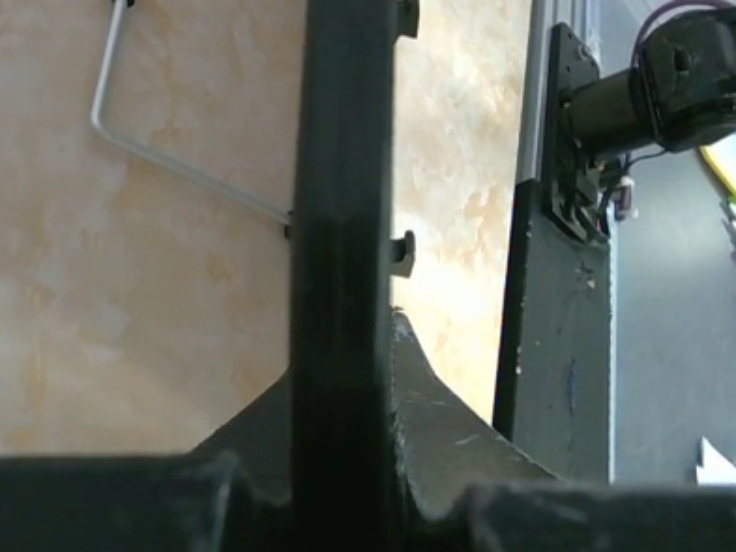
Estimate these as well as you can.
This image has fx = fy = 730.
The point at x=40, y=433 appears at a camera distance of 9.4 inches.
The direct distance between the point at x=482, y=62 and the point at x=648, y=450 works out to 12.9 inches.
From the viewpoint of this photo, the point at x=173, y=436 is 10.9 inches away.
The vector from the point at x=40, y=433 to the point at x=667, y=55 has a length of 18.2 inches.
